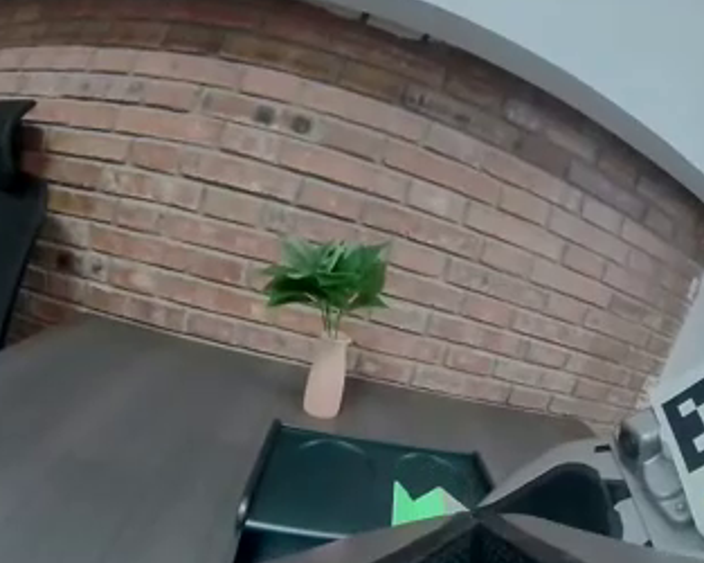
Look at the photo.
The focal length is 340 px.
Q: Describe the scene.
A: A vase of green leaves stands on a dark grey surface in front of a brick wall. A dark tray with a bright green piece on it sits nearer the camera. Parts of what looks like a gripper show at the lower right, with a black-and-white marker beside them.
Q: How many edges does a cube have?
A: Twelve edges
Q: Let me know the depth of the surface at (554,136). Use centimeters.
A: 62.4 cm
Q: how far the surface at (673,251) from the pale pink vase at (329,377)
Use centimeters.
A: 89.9 cm
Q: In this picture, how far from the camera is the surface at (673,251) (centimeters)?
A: 63.2 cm
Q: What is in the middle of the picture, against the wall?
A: It is a vase holding green leafy stems.
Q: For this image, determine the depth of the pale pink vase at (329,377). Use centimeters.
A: 53.5 cm
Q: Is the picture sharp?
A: No, it looks somewhat soft and low in detail.
